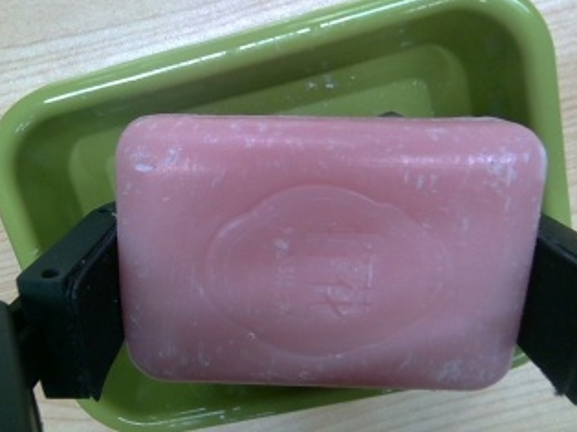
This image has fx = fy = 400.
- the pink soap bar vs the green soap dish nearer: The pink soap bar.
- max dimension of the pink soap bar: 2.8 in.
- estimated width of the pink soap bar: 1.9 in.
